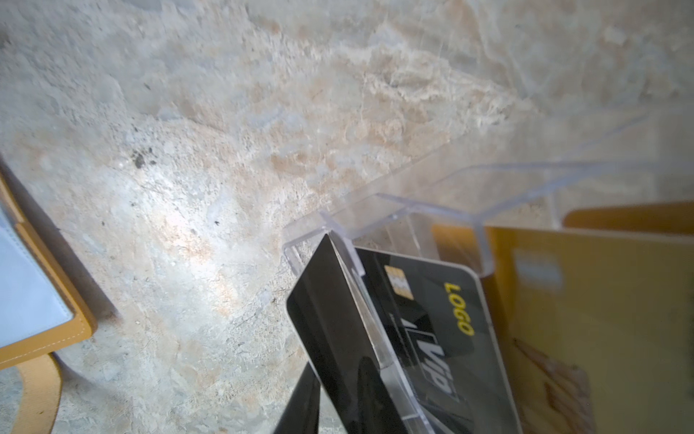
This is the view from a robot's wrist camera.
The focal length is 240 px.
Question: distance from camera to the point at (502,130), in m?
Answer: 0.120 m

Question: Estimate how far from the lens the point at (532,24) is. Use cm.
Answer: 11.0 cm

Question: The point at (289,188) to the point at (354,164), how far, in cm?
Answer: 3.4 cm

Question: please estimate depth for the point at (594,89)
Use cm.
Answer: 11.8 cm

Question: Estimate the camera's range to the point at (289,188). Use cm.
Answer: 12.2 cm

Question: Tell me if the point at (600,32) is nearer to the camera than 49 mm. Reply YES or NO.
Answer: NO

